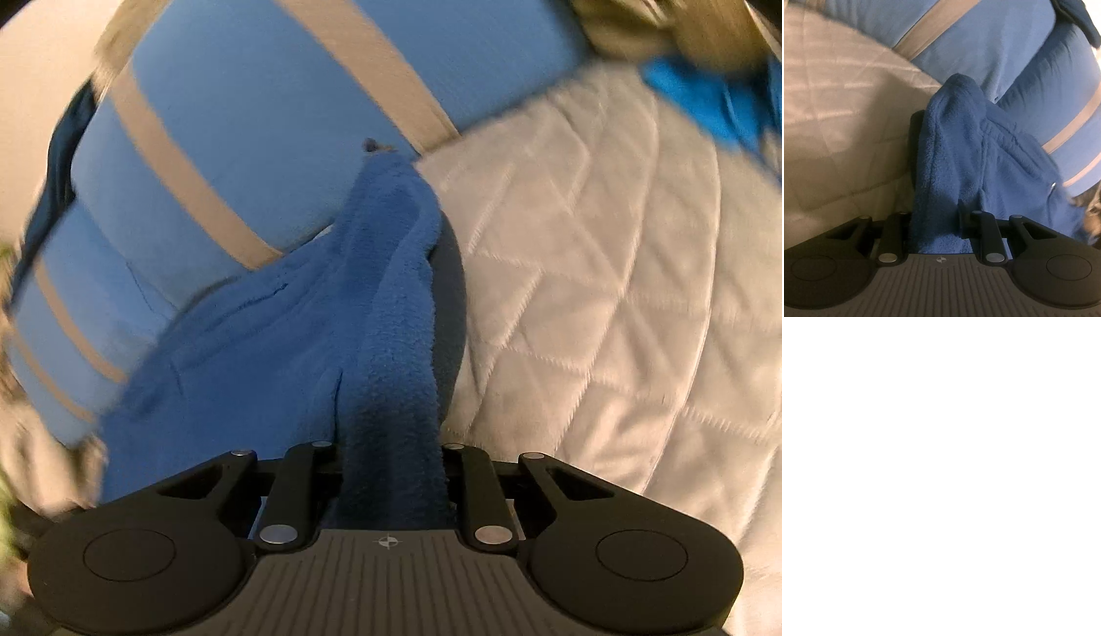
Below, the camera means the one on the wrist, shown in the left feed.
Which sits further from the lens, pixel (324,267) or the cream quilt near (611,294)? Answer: Pixel (324,267)
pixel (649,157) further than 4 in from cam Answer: Yes
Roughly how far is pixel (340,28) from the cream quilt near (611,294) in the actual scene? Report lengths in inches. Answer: 10.9 in
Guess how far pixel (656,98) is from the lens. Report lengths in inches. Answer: 6.4 in
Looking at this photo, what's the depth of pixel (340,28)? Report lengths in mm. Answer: 211 mm
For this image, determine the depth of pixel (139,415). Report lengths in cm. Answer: 33.4 cm
